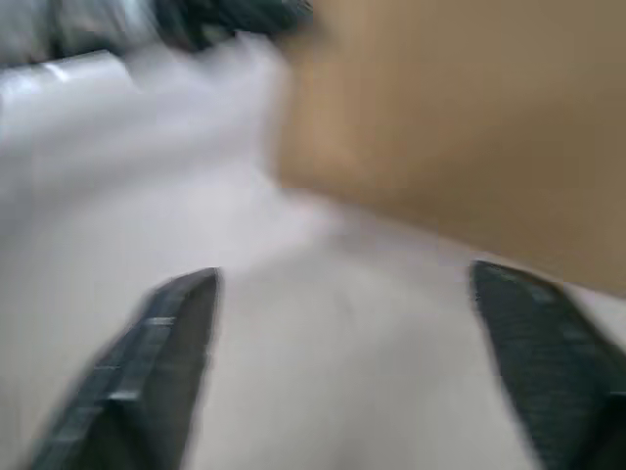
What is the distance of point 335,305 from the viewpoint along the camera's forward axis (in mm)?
192

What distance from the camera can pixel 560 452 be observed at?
66 millimetres

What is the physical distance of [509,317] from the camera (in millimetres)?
83

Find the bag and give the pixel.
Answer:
(460,117)

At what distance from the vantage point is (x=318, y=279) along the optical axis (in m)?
0.21

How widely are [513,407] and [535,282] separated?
2.6cm

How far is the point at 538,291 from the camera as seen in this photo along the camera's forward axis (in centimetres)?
7.6

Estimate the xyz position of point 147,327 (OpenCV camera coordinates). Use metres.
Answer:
(-0.029, 0.016, 0.068)

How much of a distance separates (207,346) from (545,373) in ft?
0.22

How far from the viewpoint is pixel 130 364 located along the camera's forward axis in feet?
0.20

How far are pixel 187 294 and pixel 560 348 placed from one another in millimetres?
69

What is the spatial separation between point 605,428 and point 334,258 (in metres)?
0.16

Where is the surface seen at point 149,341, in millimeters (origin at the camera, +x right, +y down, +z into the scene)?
(-27, 18, 65)

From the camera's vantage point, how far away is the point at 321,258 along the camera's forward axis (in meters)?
0.22

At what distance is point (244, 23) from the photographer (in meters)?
0.19
